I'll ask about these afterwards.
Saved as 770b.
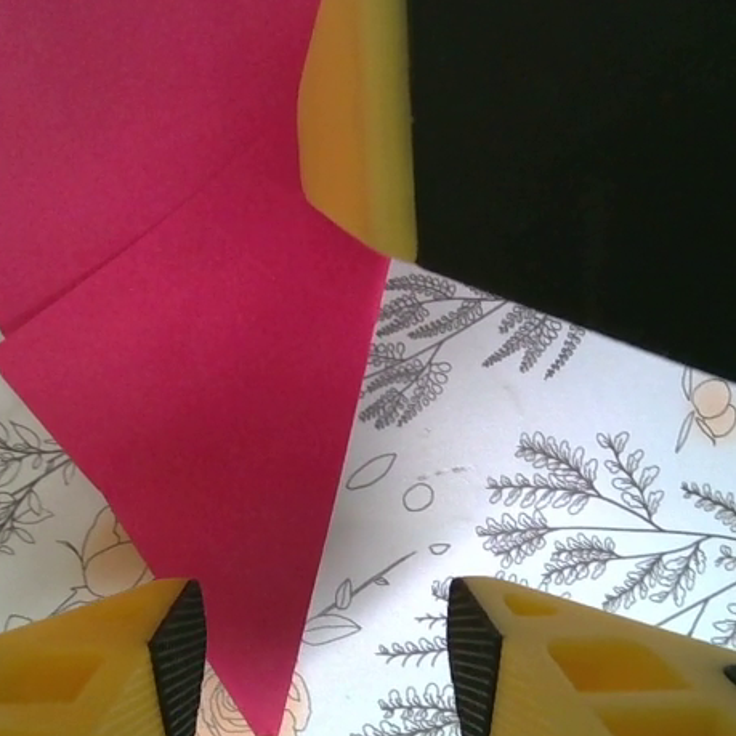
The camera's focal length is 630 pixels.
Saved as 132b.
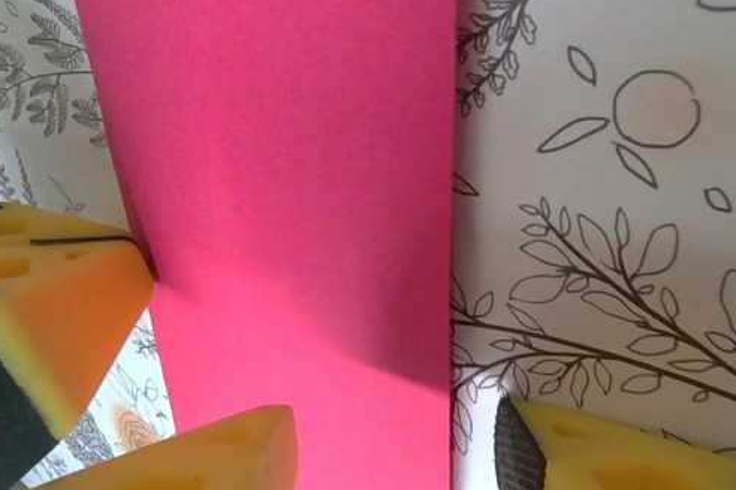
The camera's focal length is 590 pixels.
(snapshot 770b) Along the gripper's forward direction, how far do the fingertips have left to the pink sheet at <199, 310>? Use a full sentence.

The gripper's remaining advance to be level with the pink sheet at <199, 310> is 4 cm.

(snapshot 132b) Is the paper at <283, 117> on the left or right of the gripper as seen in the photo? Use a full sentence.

To bring the tool in line with the paper at <283, 117>, nudge it left.

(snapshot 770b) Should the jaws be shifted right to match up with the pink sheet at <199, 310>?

no

